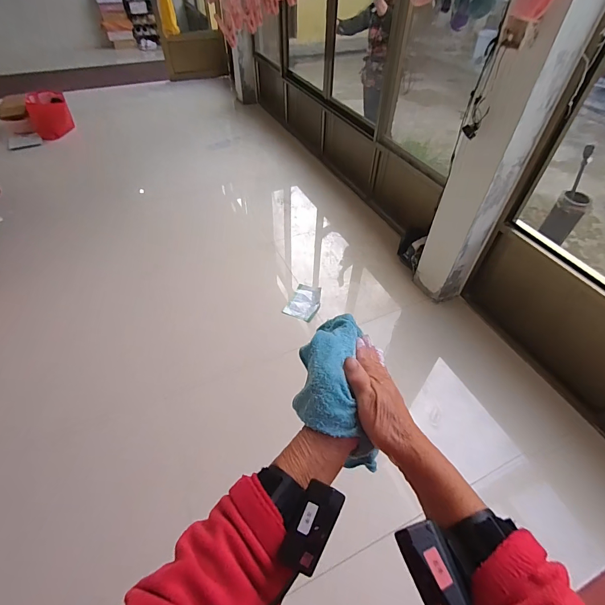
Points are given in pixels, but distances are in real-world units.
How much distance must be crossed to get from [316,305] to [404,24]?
4.952 ft

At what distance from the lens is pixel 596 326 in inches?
53.61

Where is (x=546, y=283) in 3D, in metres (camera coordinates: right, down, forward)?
(1.084, -0.082, 1.519)

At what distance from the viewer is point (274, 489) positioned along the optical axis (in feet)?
1.074

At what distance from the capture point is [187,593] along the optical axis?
269 millimetres

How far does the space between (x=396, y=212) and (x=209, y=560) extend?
8.107 ft

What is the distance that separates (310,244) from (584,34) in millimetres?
1578

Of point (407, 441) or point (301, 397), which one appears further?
point (301, 397)

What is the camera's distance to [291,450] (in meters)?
0.360

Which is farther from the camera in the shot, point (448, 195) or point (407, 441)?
point (448, 195)

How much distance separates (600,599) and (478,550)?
55.66 inches

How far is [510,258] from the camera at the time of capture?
163.5 centimetres

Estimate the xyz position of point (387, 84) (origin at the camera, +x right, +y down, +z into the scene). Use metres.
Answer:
(0.494, -1.275, 1.996)

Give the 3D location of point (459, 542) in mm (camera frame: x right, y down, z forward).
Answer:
(133, 203, 290)

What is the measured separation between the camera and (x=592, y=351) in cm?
140.3

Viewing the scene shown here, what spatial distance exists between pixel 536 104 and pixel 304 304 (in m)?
1.256

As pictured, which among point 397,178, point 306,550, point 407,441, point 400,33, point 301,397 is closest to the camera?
point 306,550

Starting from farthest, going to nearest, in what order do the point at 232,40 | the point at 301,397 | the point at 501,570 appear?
the point at 232,40, the point at 301,397, the point at 501,570

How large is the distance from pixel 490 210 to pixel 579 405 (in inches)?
37.59

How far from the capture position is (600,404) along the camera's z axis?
4.619 ft

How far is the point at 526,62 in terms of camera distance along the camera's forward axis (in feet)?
3.534

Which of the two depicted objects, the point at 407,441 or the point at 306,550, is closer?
the point at 306,550

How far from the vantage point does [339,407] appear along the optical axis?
36.5cm
